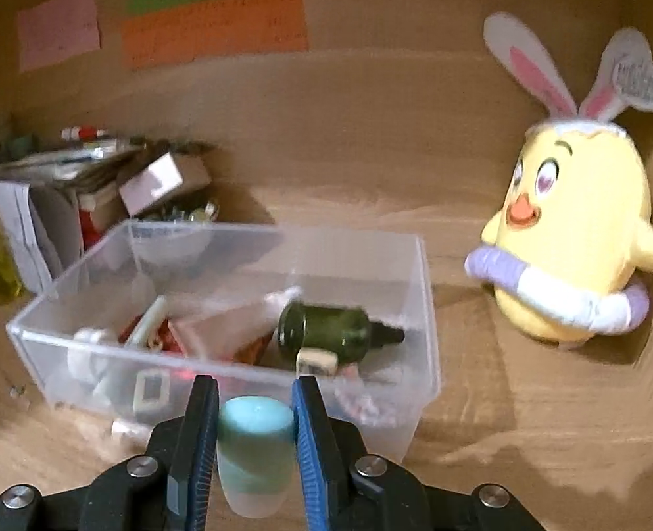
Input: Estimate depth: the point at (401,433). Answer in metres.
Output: Around 0.19m.
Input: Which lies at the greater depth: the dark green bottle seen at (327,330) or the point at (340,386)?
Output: The dark green bottle seen at (327,330) is further away.
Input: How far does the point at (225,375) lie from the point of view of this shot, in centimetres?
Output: Approximately 18cm.
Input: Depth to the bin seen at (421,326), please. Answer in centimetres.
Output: 23cm, roughly.
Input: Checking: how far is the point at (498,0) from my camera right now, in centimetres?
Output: Maybe 29cm.
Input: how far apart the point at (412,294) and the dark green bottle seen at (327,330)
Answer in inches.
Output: My estimate is 3in.
